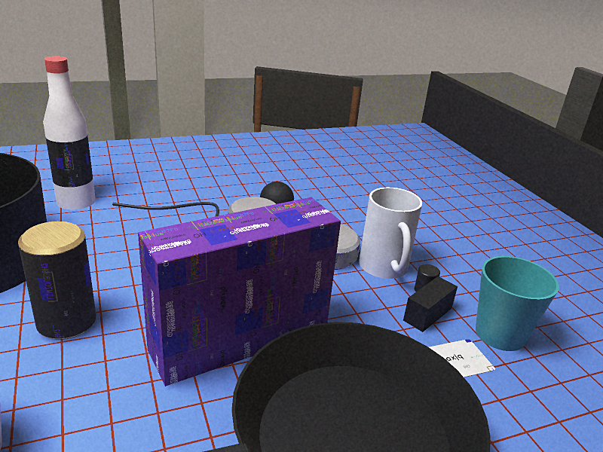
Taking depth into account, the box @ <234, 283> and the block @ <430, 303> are 258 mm apart.
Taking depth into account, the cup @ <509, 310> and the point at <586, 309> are 199 mm apart.
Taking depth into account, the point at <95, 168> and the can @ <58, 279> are 480 mm apart.
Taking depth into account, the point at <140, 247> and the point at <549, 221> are 739 mm apart.
